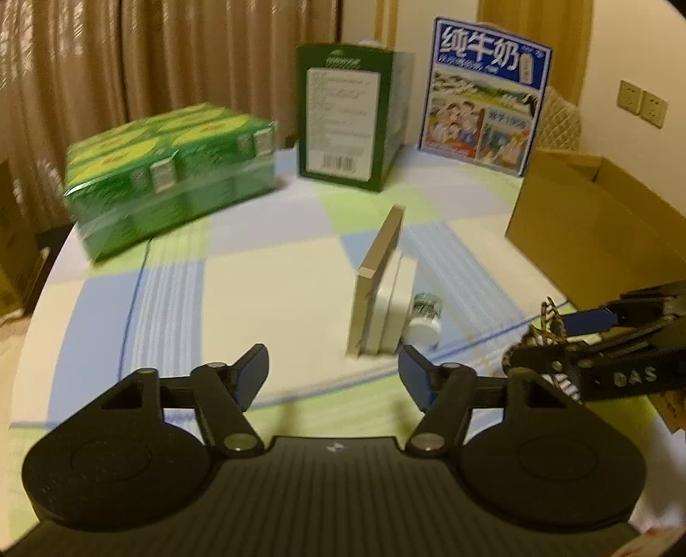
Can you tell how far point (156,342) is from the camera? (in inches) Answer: about 9.1 in
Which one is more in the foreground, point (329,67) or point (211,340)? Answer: point (211,340)
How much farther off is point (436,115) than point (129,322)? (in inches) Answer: about 11.7 in
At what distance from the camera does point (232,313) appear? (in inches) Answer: about 10.3 in
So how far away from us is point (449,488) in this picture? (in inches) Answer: about 1.8 in
